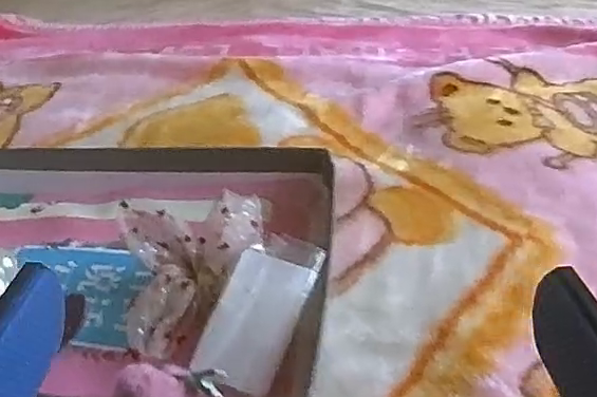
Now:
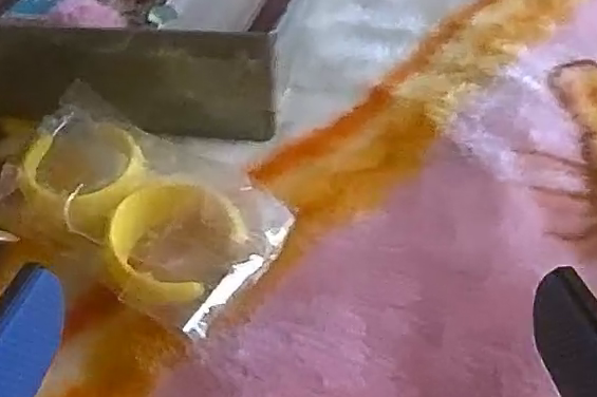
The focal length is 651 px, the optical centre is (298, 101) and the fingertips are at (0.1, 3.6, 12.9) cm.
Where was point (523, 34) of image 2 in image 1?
[500, 336]
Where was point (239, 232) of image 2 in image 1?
out of view
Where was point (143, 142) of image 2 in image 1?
out of view
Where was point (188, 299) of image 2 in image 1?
out of view
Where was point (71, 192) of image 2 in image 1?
out of view
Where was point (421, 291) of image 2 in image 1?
out of view
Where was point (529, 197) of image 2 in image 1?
out of view
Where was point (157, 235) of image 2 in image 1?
out of view
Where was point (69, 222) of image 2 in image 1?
out of view
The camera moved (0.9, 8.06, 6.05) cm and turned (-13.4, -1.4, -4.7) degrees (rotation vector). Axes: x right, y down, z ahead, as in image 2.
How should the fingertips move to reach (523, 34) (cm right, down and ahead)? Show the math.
In image 1: (500, 336)
Lens distortion: too large to triangulate
Depth by eye ~ 25.5 cm
Right of the camera ~ 9.3 cm
Down from the camera ~ -2.7 cm
From the fingertips = (right, down, depth) - fingertips = (9.3, -2.7, 25.5) - (0.1, 3.6, 12.9) = (9.2, -6.3, 12.6) cm
Between the fingers? no
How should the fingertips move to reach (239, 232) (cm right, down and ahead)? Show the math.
In image 1: out of view, so can't triangulate
Depth by eye ~ 16.1 cm
Right of the camera = (x - centre x) * depth / focal length = (239 - 298) * 16.1 / 651 = -1.5 cm
Down from the camera = (y - centre y) * depth / focal length = (232 - 101) * 16.1 / 651 = 3.2 cm
From the fingertips = (right, down, depth) - fingertips = (-1.5, 3.2, 16.1) - (0.1, 3.6, 12.9) = (-1.6, -0.4, 3.2) cm
Between the fingers? no
